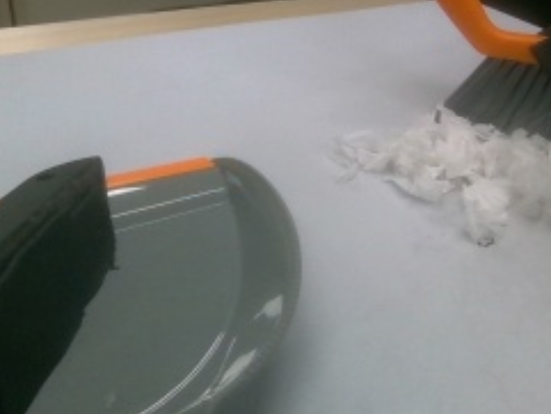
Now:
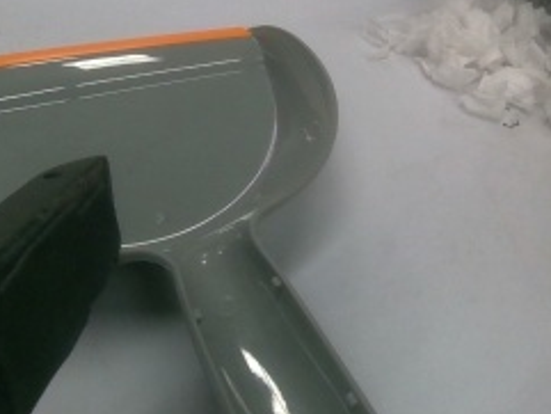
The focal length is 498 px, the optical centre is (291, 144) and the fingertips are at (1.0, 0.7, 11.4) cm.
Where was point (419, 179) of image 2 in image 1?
[396, 318]
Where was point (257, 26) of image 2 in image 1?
[220, 156]
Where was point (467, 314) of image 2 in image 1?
out of view
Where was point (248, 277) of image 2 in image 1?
out of view
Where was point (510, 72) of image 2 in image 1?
[486, 184]
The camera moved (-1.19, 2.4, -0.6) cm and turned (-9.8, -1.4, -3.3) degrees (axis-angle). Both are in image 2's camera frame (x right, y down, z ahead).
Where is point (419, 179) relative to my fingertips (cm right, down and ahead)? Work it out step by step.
In image 1: (396, 318)
Lens distortion: small
With the camera's turn undone = (396, 318) rotated by (9.8, 1.4, 3.3) degrees = (396, 233)
Disparity in y = 233 - 179 = 54 px
Pixels from centre = 233 - 144 = 89 px
Depth = (focal length * move down - pixels from centre * move ahead) / disparity = (498 * 2.4 - 89 * (-0.6)) / 54 = (1195.2 - (-53.4)) / 54 = 1248.6 / 54 = 23.1 cm
Right of the camera = (x - centre x) * depth / focal length = (419 - 291) * 23.1 / 498 = 5.9 cm
Down from the camera = (y - centre y) * depth / focal length = (179 - 144) * 23.1 / 498 = 1.6 cm
From the fingertips = (right, down, depth) - fingertips = (5.9, 1.6, 23.1) - (1.0, 0.7, 11.4) = (4.9, 0.9, 11.7) cm
Between the fingers? no
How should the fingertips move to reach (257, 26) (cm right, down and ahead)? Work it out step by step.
In image 1: (220, 156)
Lens distortion: small
With the camera's turn undone = (220, 156) rotated by (9.8, 1.4, 3.3) degrees = (234, 67)
Disparity in y = 67 - 26 = 41 px
Pixels from centre = 67 - 144 = -77 px
Depth = (focal length * move down - pixels from centre * move ahead) / disparity = (498 * 2.4 - (-77) * (-0.6)) / 41 = (1195.2 - 46.2) / 41 = 1149 / 41 = 28.0 cm
Right of the camera = (x - centre x) * depth / focal length = (257 - 291) * 28.0 / 498 = -1.9 cm
Down from the camera = (y - centre y) * depth / focal length = (26 - 144) * 28.0 / 498 = -6.6 cm
From the fingertips = (right, down, depth) - fingertips = (-1.9, -6.6, 28.0) - (1.0, 0.7, 11.4) = (-2.9, -7.3, 16.6) cm
Between the fingers? no
